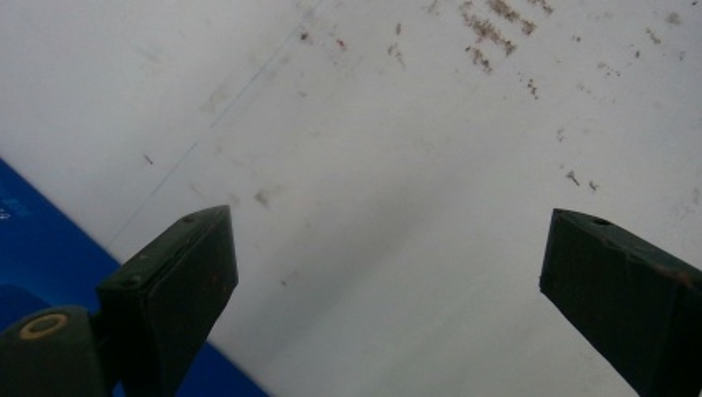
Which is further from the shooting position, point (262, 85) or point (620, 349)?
point (262, 85)

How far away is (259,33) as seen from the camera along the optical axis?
0.534ft

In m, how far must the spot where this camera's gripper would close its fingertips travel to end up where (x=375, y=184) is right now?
0.059

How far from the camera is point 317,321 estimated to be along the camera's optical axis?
18.1 cm

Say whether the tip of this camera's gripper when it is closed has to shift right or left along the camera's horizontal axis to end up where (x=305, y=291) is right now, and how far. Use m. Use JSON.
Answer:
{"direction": "left", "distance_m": 0.032}

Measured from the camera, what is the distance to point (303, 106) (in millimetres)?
166

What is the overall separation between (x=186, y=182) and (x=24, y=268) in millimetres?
71

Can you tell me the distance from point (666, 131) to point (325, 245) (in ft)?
0.543

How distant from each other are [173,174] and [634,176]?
218mm

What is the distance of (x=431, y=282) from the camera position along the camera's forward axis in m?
0.176

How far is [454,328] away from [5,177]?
23.1cm

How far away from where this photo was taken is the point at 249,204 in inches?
6.82

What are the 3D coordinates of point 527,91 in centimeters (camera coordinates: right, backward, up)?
(8.0, -16.2, 4.9)

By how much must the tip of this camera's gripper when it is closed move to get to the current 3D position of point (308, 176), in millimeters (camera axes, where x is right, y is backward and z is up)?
(-30, -57, 18)

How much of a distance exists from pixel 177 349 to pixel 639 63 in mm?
206

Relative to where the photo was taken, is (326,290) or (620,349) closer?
(620,349)

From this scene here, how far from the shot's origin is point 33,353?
0.171ft

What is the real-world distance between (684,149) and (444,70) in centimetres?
11.6

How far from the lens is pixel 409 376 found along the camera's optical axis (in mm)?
184

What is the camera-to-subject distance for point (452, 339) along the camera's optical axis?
0.181m

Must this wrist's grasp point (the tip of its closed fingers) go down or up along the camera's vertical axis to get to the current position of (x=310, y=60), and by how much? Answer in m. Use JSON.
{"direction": "up", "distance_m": 0.071}

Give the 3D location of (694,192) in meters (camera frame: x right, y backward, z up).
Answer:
(0.160, -0.166, 0.003)

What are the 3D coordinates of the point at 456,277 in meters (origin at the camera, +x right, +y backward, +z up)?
(0.051, -0.176, -0.038)

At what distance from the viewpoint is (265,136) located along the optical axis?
169mm
